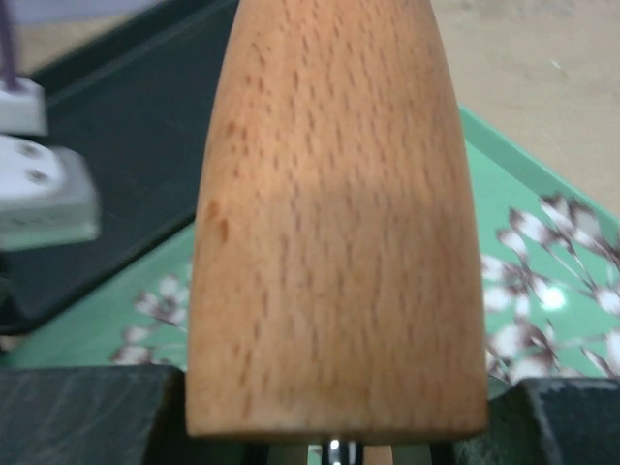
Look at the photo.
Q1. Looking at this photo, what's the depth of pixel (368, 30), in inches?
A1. ~3.0 in

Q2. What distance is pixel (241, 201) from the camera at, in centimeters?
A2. ~7.0 cm

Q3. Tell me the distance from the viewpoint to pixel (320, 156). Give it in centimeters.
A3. ~6.9 cm

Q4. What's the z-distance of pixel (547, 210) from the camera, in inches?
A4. ~10.4 in

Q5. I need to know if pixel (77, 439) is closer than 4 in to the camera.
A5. yes

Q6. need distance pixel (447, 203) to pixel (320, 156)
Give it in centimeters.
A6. ~2.3 cm

